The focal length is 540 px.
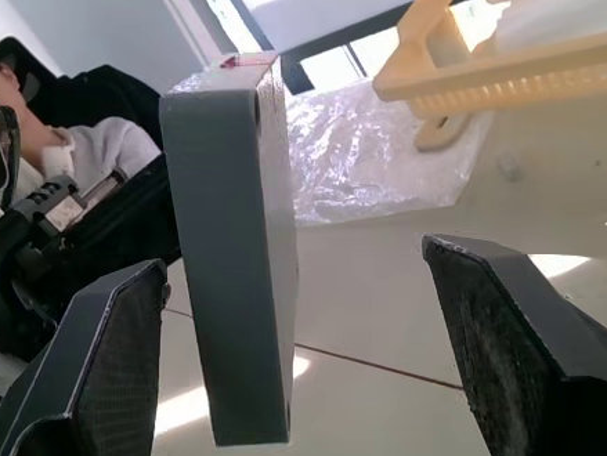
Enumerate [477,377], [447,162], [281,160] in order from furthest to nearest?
[447,162] → [281,160] → [477,377]

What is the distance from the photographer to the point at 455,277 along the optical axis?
94 mm

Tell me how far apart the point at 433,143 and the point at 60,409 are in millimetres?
458

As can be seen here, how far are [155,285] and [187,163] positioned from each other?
2.8 centimetres

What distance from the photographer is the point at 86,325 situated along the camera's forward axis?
0.240 ft

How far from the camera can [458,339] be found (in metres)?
0.096

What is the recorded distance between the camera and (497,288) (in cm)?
7.6

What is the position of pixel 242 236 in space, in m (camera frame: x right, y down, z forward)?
(-0.011, 0.002, 0.091)

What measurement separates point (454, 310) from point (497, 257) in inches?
0.75

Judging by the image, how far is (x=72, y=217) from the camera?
0.557 feet

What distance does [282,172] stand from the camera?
12.4cm

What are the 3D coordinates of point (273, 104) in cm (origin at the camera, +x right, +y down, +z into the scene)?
(-0.6, -2.5, 10.9)

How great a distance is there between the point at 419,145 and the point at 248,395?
42.8 cm

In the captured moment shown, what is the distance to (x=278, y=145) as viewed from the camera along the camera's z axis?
0.380ft

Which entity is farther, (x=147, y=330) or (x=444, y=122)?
(x=444, y=122)

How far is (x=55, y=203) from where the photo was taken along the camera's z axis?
170 millimetres

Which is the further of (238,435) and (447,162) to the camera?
(447,162)

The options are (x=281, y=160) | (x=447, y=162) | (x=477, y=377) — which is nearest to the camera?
(x=477, y=377)

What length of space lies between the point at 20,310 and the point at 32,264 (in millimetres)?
16

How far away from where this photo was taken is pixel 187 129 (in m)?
0.084

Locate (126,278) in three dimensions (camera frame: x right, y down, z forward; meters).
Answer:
(-0.031, 0.009, 0.091)

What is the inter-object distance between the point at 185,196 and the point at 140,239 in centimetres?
8.1

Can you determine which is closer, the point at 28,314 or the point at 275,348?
the point at 275,348
